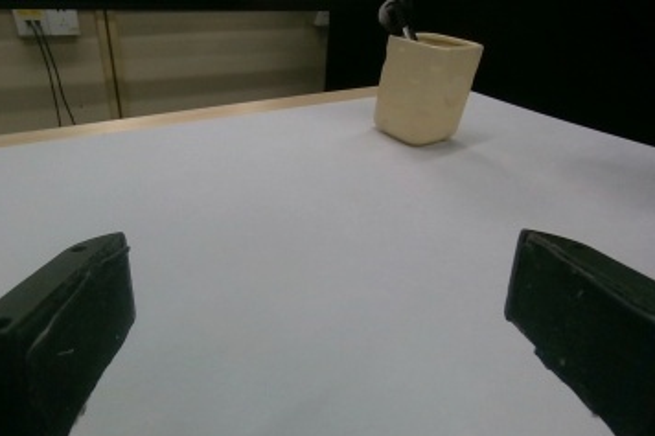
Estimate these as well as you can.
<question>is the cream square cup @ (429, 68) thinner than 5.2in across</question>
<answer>Yep.</answer>
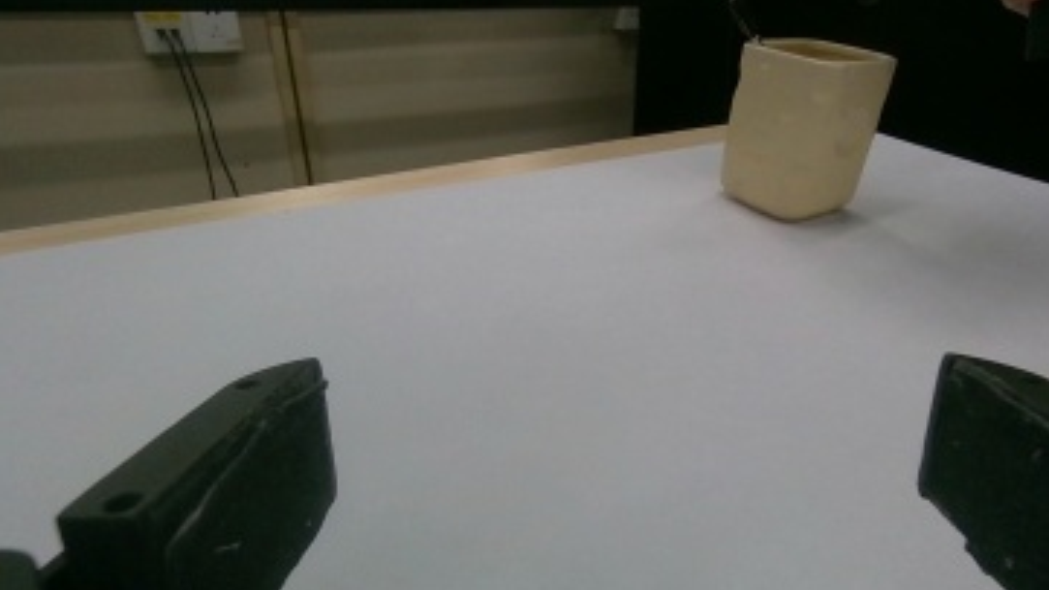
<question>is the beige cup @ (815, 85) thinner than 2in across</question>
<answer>Nope.</answer>
